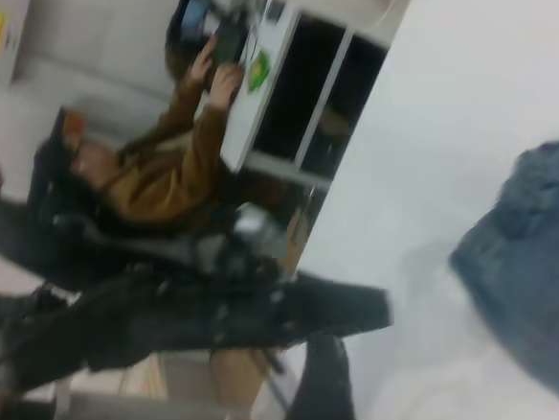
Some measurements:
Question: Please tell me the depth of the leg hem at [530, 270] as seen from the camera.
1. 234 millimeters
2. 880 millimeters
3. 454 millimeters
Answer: 3

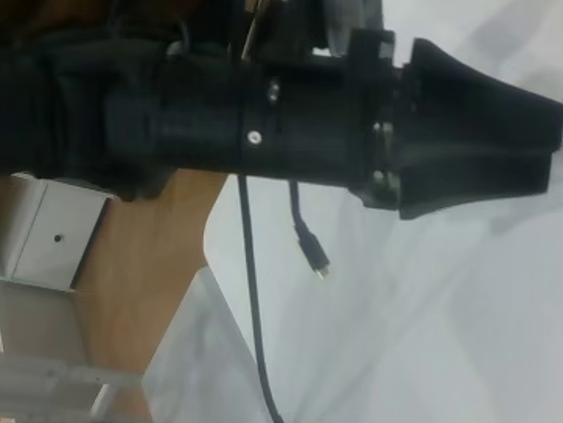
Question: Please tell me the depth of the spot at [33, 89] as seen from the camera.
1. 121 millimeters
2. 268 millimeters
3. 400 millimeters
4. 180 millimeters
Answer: 3

